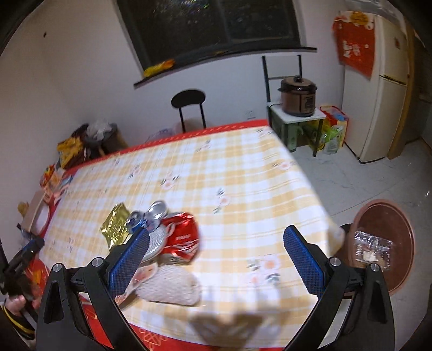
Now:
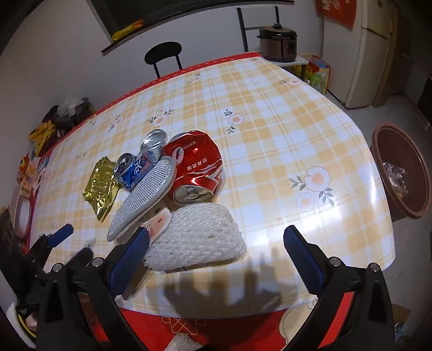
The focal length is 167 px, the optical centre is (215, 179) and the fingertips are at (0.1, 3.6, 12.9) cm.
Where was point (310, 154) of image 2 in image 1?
[271, 243]
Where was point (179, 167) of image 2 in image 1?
[168, 238]
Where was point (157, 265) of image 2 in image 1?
[142, 295]
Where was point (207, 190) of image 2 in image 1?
[184, 259]
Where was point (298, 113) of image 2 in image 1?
[276, 202]
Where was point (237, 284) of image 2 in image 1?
[191, 321]
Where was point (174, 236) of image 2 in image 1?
[156, 282]
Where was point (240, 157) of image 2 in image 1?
[217, 235]
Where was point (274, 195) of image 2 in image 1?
[232, 270]
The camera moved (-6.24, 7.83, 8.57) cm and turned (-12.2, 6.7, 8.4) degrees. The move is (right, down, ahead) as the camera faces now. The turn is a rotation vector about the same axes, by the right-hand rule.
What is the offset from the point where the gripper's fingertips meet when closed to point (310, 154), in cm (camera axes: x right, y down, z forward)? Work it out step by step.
In image 1: (271, 243)
Lens distortion: too large to triangulate
Depth ≈ 21.8 cm
Right of the camera ≈ 14.2 cm
Down from the camera ≈ -3.8 cm
Offset = (right, down, depth) − fingertips = (14.2, -3.8, 21.8) − (0.1, 3.6, 12.9) = (14.1, -7.4, 8.9) cm
Would closing now pinch that exact spot? no
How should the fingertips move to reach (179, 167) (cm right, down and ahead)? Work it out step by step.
In image 1: (168, 238)
Lens distortion: too large to triangulate
Depth ≈ 20.5 cm
Right of the camera = (x − centre x) × depth / focal length = (179 − 215) × 20.5 / 167 = -4.4 cm
Down from the camera = (y − centre y) × depth / focal length = (167 − 179) × 20.5 / 167 = -1.5 cm
Offset = (right, down, depth) − fingertips = (-4.4, -1.5, 20.5) − (0.1, 3.6, 12.9) = (-4.5, -5.1, 7.6) cm
Would closing now pinch that exact spot? no
